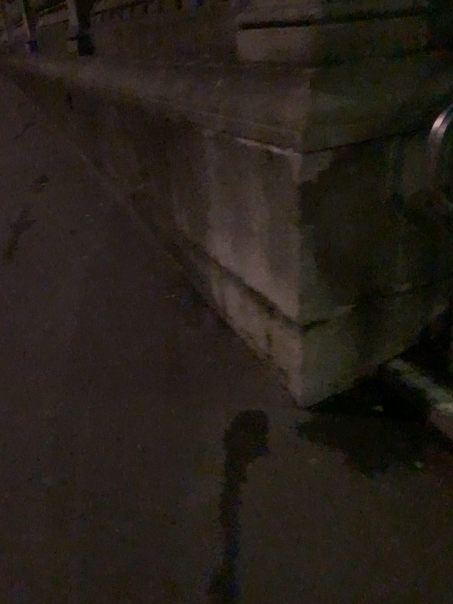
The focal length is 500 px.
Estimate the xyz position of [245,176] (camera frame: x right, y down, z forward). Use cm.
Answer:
(7, -40, 170)

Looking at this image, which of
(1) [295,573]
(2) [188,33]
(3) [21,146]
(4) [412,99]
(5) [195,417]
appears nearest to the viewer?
(1) [295,573]

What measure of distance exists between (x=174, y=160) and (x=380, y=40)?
1083mm

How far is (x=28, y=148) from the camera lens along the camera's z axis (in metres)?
4.87

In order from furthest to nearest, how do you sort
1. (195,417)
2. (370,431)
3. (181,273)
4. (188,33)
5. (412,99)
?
(181,273) → (188,33) → (195,417) → (370,431) → (412,99)

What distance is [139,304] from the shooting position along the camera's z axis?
94.8 inches

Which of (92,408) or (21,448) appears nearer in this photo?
(21,448)

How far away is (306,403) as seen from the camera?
175 cm

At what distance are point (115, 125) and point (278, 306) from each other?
6.14ft

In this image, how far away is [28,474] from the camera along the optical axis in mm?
1623

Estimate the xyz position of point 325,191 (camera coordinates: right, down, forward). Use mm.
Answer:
(294, -306, 1468)

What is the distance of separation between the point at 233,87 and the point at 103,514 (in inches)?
55.9

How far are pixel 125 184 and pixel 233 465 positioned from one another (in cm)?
213

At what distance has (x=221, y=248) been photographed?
6.59 feet

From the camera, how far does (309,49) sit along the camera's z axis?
1.40m

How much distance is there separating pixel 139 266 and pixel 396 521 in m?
1.80

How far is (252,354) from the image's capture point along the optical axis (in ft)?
6.57

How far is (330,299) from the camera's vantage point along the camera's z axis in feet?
5.29

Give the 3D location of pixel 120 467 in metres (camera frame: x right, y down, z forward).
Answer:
(-0.34, 0.55, 1.62)

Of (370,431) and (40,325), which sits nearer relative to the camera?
(370,431)

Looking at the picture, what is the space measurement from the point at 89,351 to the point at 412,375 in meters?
1.30

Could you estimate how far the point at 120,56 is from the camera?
9.90 ft

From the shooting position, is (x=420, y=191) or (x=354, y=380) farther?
(x=354, y=380)
